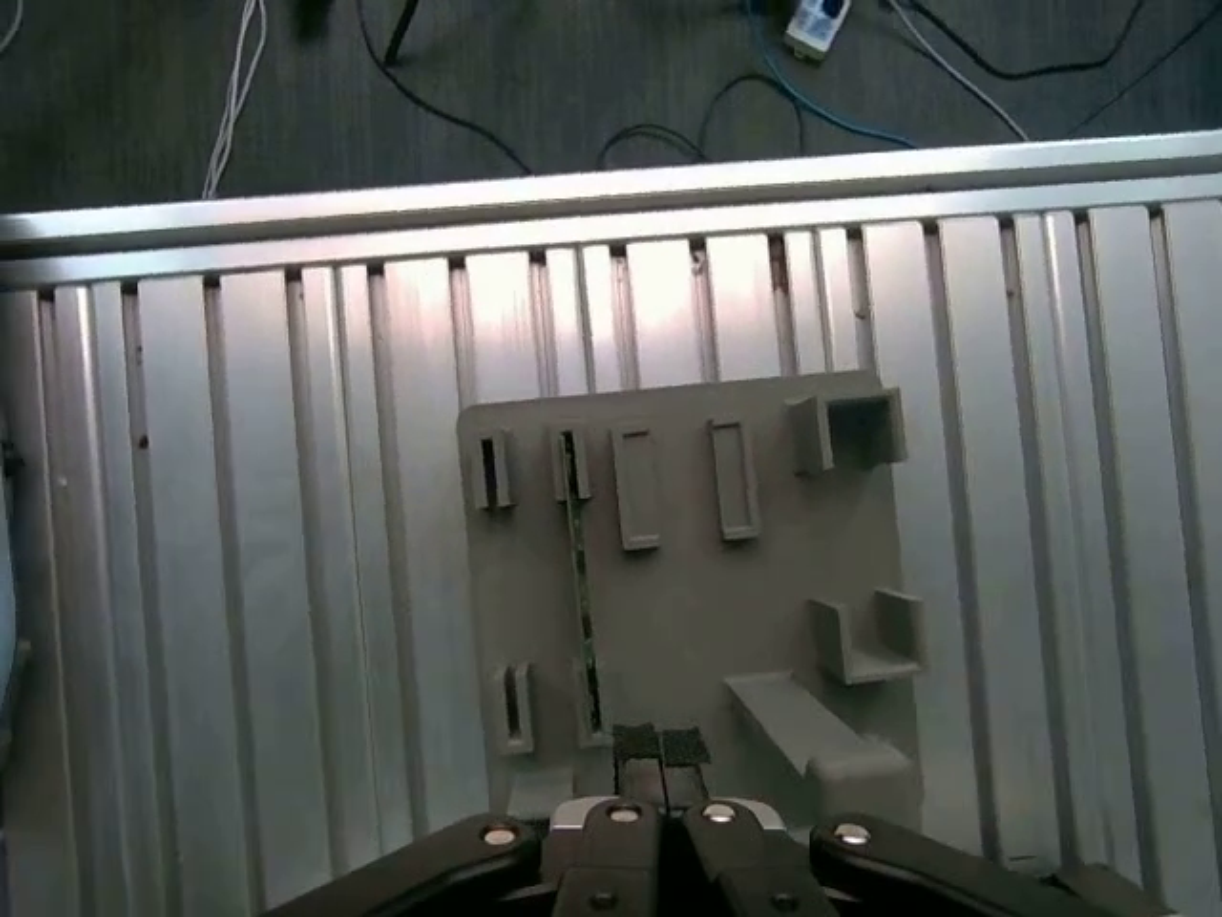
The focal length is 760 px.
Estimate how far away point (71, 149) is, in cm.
119.2
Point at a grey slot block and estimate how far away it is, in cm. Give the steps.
Pixel: (867, 644)
Edge pixels: (818, 645), (923, 628)
Size in the image = sqrt((923 - 818)**2 + (645 - 628)**2) = 106 px
Physical size ~ 4.7 cm
Distance = focal length * physical size / size in the image = 760 * 4.7 / 106 = 33.7 cm
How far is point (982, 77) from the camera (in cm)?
125.6
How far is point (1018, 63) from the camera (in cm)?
126.0
